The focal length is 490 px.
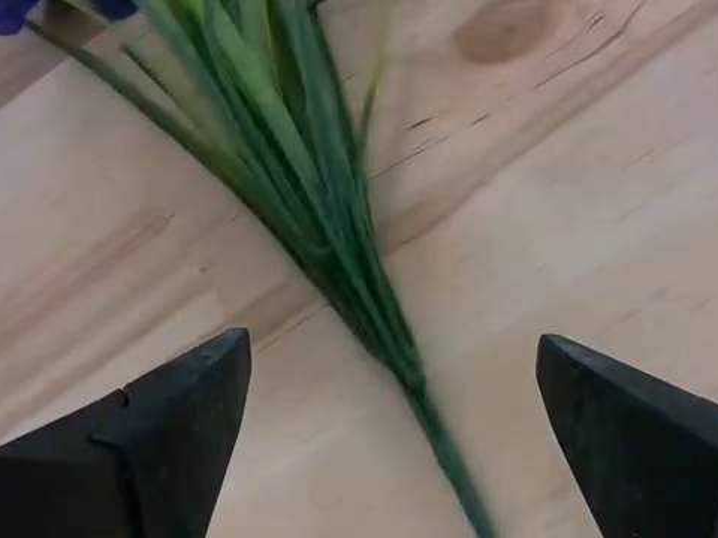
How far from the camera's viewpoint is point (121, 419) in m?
0.065

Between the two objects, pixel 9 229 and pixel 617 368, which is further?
pixel 9 229

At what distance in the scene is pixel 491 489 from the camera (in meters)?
0.131

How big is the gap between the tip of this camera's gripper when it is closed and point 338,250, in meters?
0.031

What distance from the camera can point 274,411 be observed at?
0.441ft

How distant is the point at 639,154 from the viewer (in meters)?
0.128

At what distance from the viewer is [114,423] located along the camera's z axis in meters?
0.064

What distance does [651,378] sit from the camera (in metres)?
0.082

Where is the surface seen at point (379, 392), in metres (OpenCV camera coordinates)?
(0.005, 0.034, 0.133)

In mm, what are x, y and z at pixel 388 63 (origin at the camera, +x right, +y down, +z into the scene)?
(8, -56, 132)

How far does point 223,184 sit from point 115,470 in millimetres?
92

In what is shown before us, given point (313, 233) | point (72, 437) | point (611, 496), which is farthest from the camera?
point (313, 233)

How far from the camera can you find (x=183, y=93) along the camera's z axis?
0.134 m

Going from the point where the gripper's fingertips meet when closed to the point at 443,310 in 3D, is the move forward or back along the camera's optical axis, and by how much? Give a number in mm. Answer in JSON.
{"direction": "forward", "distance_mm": 22}

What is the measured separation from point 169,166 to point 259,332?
5.3cm

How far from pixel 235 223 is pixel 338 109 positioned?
0.137ft

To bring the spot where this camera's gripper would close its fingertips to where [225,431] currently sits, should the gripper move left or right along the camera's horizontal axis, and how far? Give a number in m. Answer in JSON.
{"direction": "left", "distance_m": 0.035}

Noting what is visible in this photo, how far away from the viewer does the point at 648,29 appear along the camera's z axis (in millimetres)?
127

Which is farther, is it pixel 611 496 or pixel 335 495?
pixel 335 495

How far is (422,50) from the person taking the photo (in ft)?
0.430

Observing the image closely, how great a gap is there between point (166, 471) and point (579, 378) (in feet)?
0.235

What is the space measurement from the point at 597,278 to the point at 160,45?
0.445 feet

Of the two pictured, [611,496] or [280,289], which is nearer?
[611,496]

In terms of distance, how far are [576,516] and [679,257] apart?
2.95 inches

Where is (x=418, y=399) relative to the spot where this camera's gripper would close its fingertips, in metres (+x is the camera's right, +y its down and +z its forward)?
(0.006, 0.016, 0.022)

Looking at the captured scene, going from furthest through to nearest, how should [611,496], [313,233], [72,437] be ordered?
1. [313,233]
2. [611,496]
3. [72,437]

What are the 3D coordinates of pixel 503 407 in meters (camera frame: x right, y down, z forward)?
(0.039, 0.038, 0.131)
